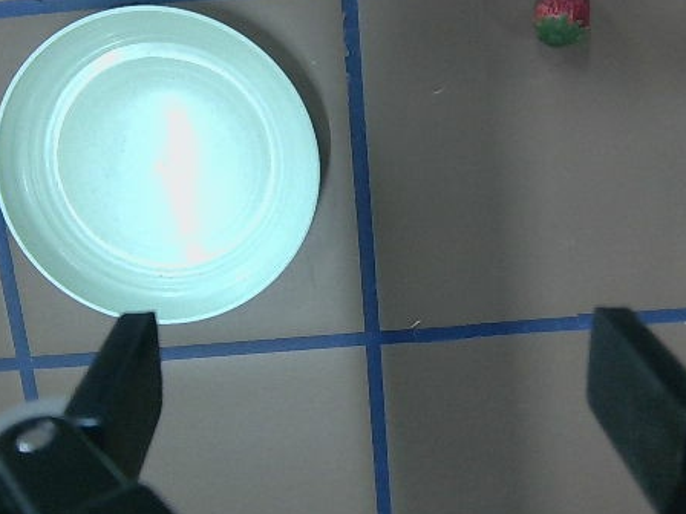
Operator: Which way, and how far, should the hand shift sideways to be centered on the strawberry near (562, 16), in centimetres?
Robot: 11.9 centimetres right
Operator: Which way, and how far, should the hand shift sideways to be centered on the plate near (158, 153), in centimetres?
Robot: 12.0 centimetres left
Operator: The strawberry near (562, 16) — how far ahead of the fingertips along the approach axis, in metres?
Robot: 0.269 metres
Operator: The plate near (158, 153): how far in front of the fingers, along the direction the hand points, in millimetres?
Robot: 288 millimetres
